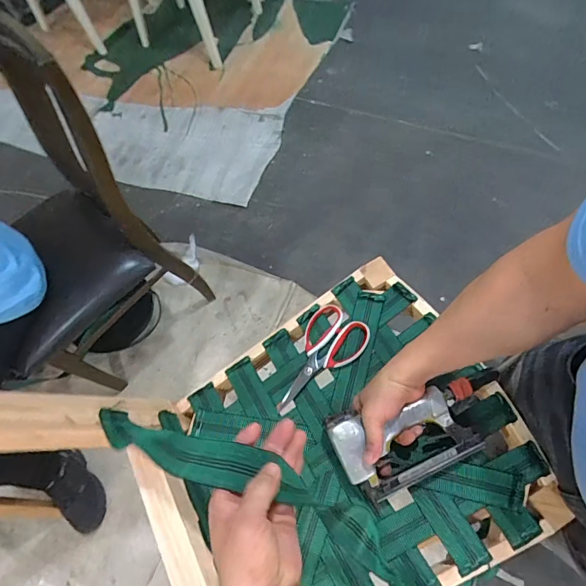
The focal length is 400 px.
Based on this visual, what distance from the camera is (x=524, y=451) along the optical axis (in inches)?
21.44

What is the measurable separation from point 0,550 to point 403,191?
74.63 inches

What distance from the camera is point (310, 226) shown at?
1.721 meters

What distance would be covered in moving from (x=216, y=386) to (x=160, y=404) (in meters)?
0.093

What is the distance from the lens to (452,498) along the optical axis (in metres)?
0.538

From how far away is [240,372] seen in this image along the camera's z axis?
0.664 m

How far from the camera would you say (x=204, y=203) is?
5.863ft

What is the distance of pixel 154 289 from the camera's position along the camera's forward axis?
5.177 feet

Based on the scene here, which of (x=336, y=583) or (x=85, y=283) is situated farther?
(x=85, y=283)

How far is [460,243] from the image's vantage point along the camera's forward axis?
1.615m

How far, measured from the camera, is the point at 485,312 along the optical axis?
1.379 ft

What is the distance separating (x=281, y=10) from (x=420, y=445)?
2.589 meters

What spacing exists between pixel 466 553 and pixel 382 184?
1522mm

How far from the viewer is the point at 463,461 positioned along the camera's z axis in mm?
560

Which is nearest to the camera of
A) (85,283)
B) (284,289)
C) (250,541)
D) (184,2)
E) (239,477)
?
(250,541)

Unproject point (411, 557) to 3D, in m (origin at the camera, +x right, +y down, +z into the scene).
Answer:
(0.157, 0.347, 0.521)

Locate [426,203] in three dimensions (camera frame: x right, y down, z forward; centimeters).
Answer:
(56.6, -38.1, 167.0)

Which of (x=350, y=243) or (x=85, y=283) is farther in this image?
(x=350, y=243)

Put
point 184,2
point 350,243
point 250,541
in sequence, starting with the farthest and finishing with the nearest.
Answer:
point 184,2 > point 350,243 > point 250,541

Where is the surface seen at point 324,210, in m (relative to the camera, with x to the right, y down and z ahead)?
(0.139, -0.353, 1.713)

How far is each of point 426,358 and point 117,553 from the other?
1220mm

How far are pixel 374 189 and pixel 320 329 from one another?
4.085 feet
